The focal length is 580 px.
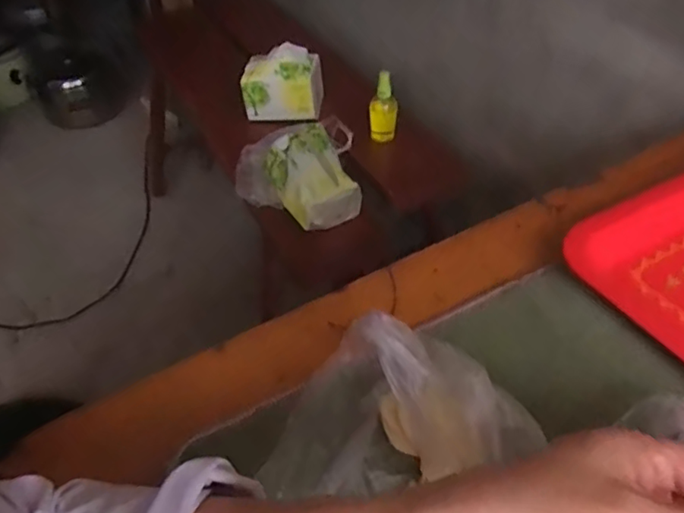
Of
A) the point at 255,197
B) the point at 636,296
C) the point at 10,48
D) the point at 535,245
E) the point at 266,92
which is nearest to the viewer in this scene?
the point at 636,296

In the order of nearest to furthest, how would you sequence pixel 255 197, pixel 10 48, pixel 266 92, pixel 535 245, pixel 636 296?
pixel 636 296 → pixel 535 245 → pixel 255 197 → pixel 266 92 → pixel 10 48

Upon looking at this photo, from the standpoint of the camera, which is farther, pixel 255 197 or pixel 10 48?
pixel 10 48

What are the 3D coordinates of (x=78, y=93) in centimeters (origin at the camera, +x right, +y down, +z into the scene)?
(-83.5, -51.7, 185.3)

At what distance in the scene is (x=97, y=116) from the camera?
2.01 m

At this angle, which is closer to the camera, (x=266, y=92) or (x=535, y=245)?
(x=535, y=245)

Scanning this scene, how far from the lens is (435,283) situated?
1.633ft

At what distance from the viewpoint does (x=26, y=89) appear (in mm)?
1942

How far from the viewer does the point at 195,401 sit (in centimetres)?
43.7

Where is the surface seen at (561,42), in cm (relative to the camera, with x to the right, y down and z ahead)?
(35.1, -34.4, 91.9)

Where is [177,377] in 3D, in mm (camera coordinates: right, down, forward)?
(-123, 90, 440)

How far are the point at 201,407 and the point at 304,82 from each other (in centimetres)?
71.2

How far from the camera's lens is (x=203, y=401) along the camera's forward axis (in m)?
0.44

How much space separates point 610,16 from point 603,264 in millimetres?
547

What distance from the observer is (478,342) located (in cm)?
44.4

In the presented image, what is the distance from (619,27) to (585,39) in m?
0.06

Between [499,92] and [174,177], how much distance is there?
3.315 ft

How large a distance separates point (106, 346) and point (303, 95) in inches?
31.69

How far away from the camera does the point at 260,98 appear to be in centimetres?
103.3

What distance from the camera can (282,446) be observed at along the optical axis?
1.225 feet

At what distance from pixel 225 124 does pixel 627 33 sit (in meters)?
1.06

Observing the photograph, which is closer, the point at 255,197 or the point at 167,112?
the point at 255,197

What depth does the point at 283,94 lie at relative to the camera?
101.9 centimetres
